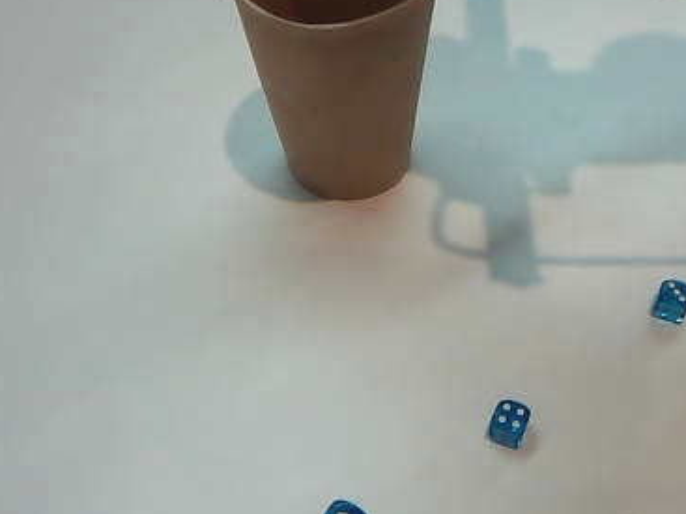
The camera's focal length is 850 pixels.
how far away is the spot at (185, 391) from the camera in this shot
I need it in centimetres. 29.8 centimetres
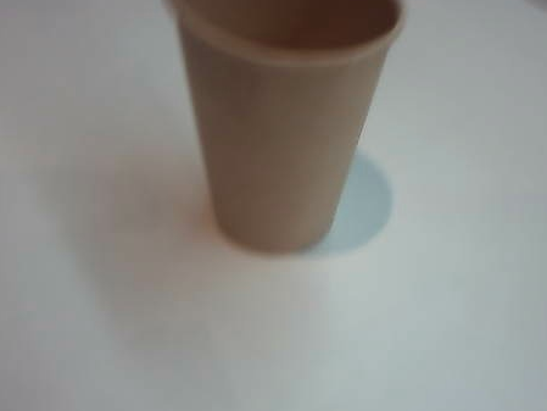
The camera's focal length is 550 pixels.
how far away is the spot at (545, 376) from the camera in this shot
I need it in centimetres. 18.9 centimetres
